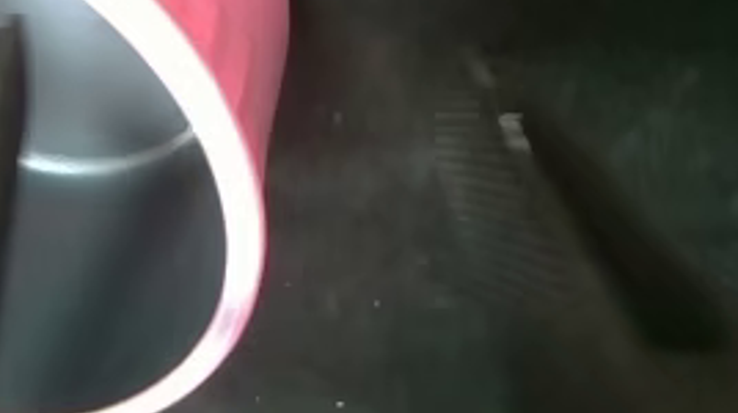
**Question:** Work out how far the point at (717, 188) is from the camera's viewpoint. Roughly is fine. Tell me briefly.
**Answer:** 154 mm.

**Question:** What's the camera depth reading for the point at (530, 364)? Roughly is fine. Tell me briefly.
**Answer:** 117 mm from the camera.

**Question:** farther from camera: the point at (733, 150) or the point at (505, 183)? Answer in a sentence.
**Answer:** I'd go with the point at (733, 150).

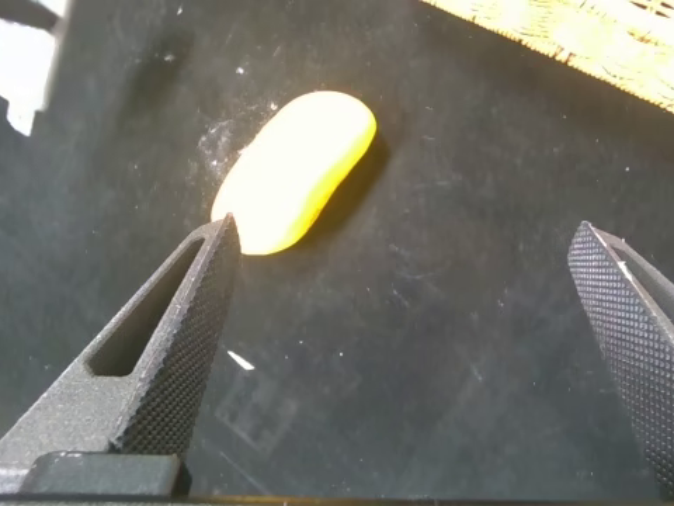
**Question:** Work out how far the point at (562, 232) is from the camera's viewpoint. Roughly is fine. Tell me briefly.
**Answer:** 257 mm.

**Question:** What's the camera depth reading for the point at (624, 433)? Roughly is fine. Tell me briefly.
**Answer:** 242 mm from the camera.

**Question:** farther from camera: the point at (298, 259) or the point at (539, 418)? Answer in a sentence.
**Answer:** I'd go with the point at (298, 259).

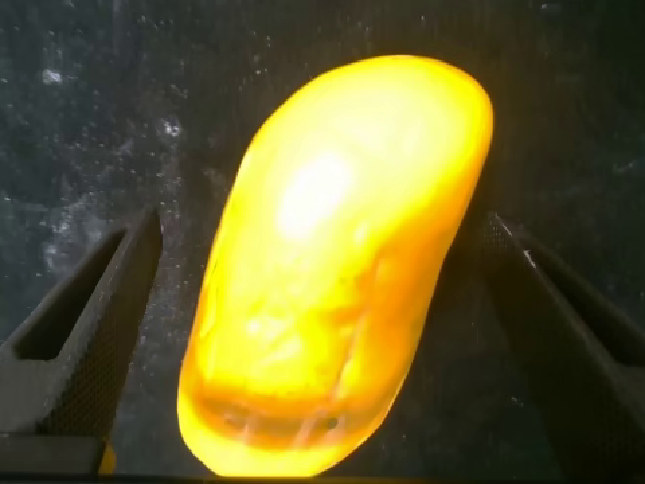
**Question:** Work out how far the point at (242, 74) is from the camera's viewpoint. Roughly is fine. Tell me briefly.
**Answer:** 123 mm.

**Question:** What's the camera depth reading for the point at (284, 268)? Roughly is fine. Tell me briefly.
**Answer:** 89 mm from the camera.

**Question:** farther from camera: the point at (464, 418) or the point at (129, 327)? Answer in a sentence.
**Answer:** I'd go with the point at (464, 418).

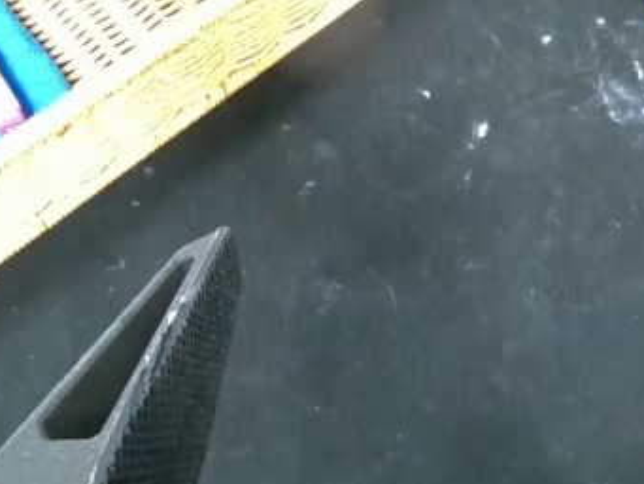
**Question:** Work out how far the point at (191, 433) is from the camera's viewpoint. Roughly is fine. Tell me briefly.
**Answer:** 102 mm.

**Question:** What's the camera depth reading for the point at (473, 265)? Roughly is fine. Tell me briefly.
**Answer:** 296 mm from the camera.

